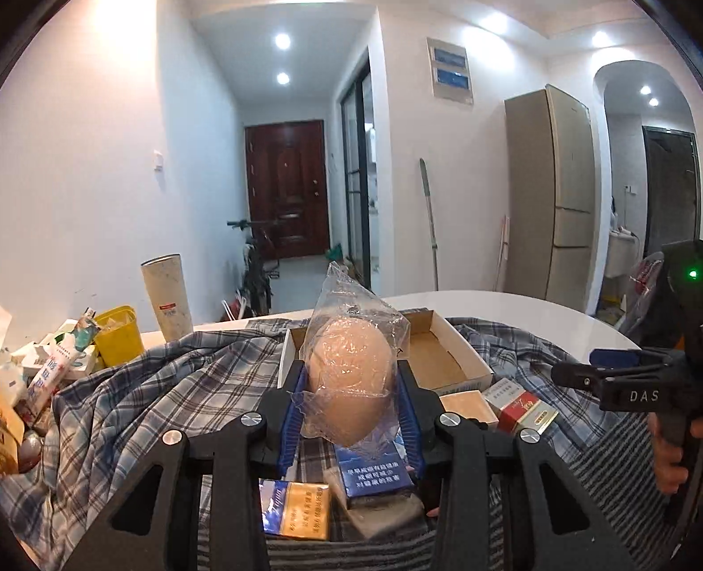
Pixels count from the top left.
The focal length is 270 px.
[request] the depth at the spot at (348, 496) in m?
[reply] About 0.147 m
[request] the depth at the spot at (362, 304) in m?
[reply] About 0.126 m
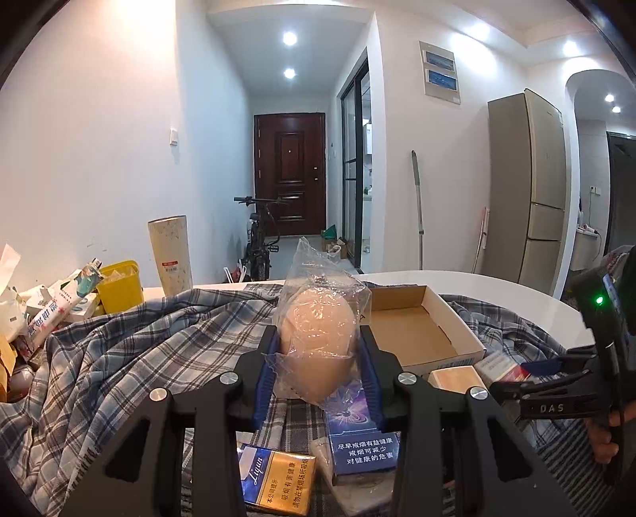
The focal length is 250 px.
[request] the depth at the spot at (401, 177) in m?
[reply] About 1.440 m
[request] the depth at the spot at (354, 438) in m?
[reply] About 0.140 m
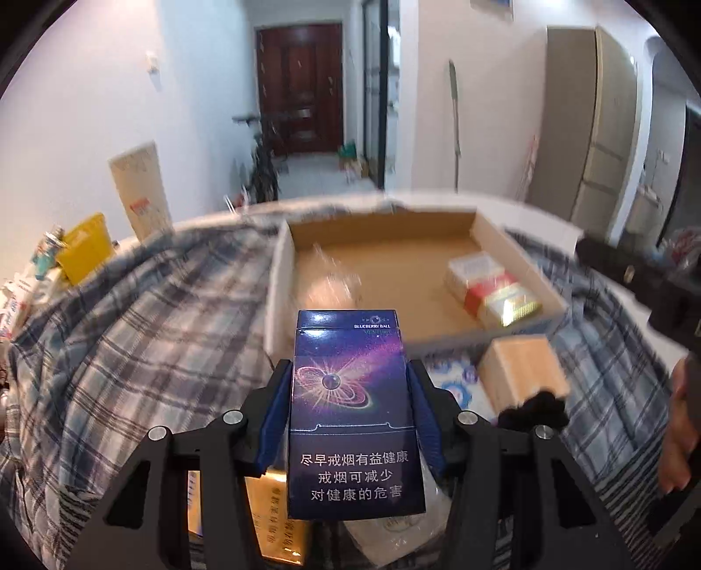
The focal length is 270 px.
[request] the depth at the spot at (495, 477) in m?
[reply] About 0.048 m
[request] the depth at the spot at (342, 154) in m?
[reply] About 2.888 m
